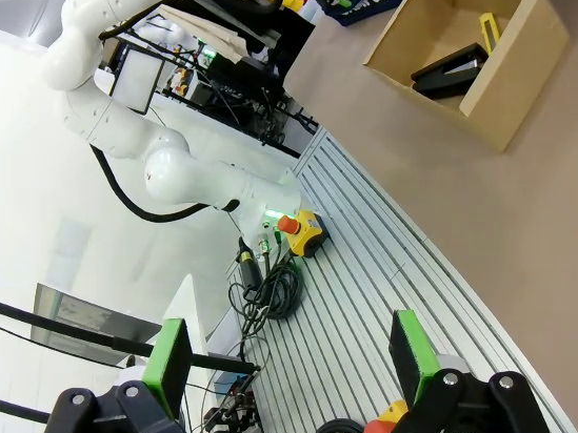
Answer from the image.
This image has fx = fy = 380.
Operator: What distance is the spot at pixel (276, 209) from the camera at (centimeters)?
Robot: It's roughly 92.8cm from the lens.
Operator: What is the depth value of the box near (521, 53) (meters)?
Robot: About 0.326m.
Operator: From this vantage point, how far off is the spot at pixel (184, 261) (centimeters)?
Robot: 223.0cm or so.
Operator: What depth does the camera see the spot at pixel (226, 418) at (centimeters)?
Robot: That's 85.0cm.
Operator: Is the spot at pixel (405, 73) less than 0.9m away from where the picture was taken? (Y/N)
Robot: Y.
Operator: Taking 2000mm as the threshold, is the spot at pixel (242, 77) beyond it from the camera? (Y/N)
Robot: Y.
